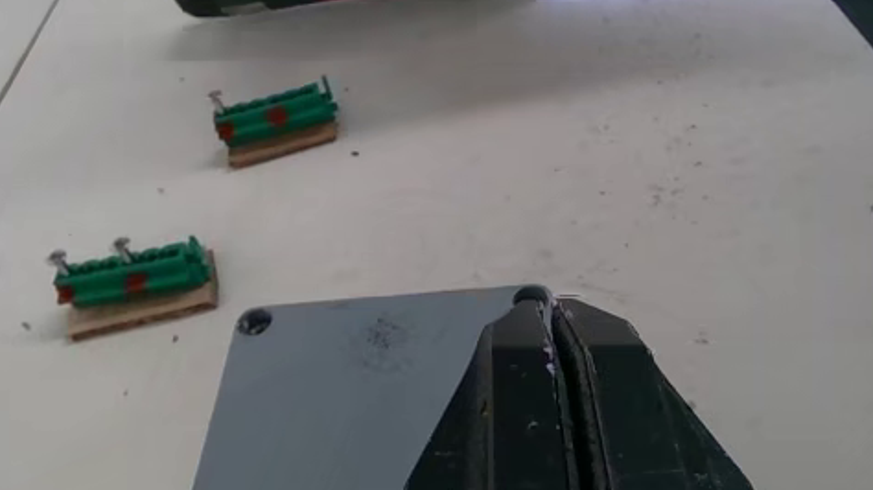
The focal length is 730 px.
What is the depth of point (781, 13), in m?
0.312
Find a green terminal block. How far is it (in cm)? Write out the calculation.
Pixel: (175, 268)
Opposite edges: (55, 283), (207, 255)
Size in pixels = sqrt((207 - 55)^2 + (283 - 255)^2) = 155 px
Physical size: about 4.9 cm
Distance from the camera = focal length * physical size / size in pixels = 730 * 4.9 / 155 = 23.1 cm
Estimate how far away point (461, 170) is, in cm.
27.1
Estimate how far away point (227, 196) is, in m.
0.279
